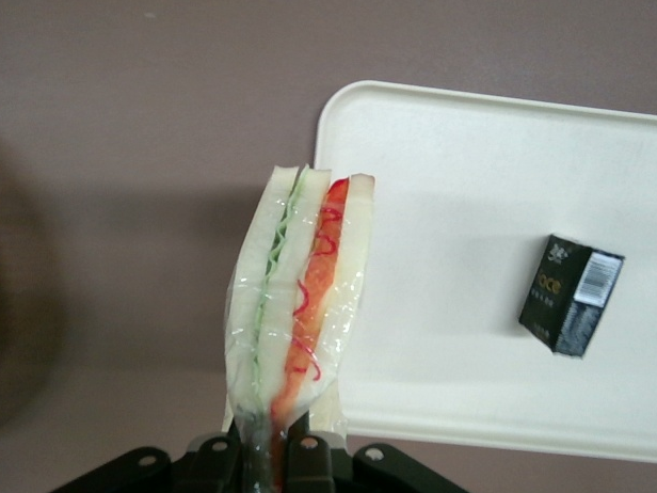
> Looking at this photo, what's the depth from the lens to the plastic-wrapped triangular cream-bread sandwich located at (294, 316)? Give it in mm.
134
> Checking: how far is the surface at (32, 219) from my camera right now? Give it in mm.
314
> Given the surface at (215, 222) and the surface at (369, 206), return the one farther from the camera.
surface at (215, 222)
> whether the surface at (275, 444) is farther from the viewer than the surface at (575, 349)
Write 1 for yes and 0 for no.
0
